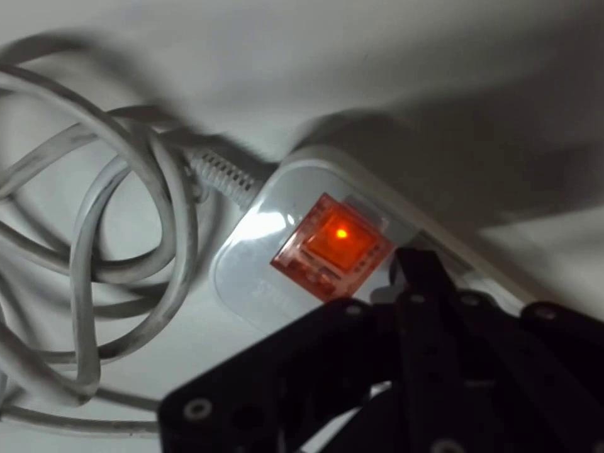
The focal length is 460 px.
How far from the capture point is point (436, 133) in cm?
18.2

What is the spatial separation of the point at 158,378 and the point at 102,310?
4.4cm

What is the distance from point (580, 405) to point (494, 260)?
12.6 centimetres

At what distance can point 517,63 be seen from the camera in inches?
6.70

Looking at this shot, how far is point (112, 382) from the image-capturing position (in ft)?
0.793

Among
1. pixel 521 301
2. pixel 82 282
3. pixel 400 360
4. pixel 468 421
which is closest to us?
pixel 468 421

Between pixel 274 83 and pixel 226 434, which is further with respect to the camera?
pixel 274 83

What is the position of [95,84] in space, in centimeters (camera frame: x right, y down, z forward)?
(-8.3, -5.7, 19.3)

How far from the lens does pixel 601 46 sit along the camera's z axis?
0.540ft

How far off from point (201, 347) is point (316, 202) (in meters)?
0.104

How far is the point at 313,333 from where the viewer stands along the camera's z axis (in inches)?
4.32

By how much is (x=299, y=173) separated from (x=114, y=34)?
0.302ft

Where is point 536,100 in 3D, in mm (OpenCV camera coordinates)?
(91, -49, 173)

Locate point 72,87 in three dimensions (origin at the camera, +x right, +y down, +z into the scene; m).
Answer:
(-0.092, -0.056, 0.195)

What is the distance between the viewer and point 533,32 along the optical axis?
166mm

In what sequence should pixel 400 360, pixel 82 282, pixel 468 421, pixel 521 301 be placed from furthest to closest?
pixel 82 282 → pixel 521 301 → pixel 400 360 → pixel 468 421

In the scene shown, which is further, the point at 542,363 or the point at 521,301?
the point at 521,301

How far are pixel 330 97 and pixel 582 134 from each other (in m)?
0.101

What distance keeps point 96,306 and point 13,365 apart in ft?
0.298

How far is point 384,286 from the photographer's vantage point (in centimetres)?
15.9

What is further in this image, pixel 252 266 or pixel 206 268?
pixel 206 268

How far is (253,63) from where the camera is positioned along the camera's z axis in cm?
18.3

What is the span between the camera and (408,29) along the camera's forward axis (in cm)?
17.2
